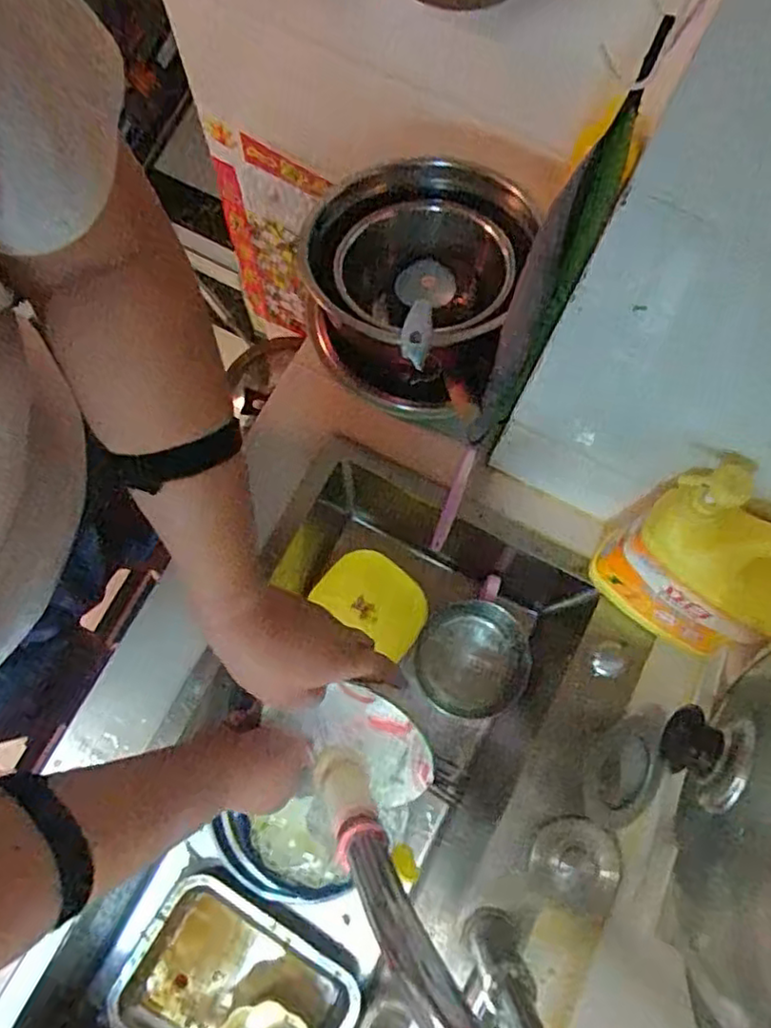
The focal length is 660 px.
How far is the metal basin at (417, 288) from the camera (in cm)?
65.7
